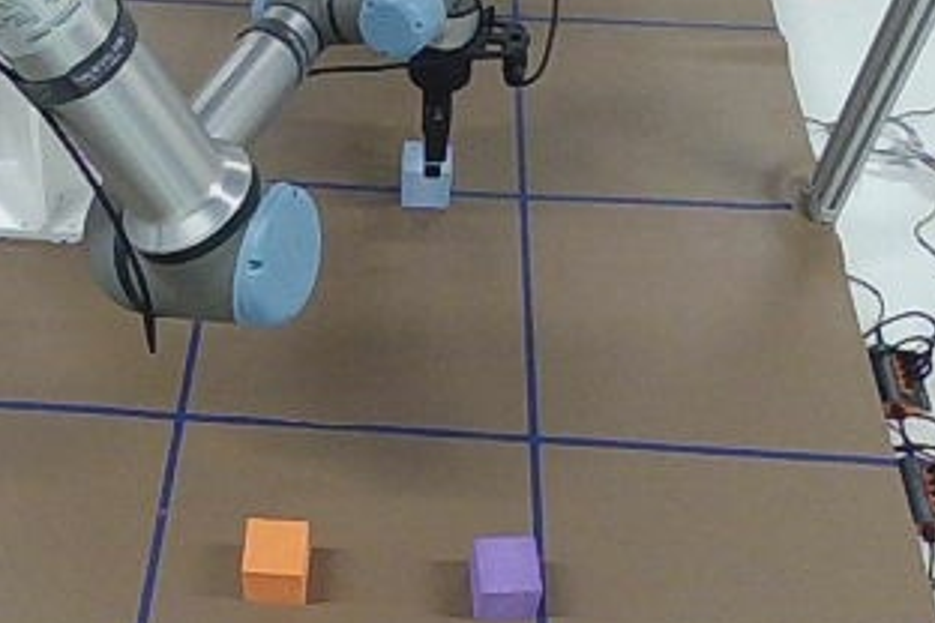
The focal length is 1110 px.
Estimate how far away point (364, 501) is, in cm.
118.3
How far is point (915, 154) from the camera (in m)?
1.652
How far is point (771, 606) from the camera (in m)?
1.112
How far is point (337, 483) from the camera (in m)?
1.194
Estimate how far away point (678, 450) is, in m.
1.225
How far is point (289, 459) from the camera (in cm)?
121.5
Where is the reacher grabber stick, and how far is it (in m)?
(900, 139), 1.678 m
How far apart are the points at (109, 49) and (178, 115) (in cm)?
7.7
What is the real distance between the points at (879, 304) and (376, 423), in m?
0.748
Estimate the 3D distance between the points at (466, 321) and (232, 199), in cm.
54.1
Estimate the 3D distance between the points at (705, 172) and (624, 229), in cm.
17.1
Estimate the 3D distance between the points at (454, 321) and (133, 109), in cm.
63.8
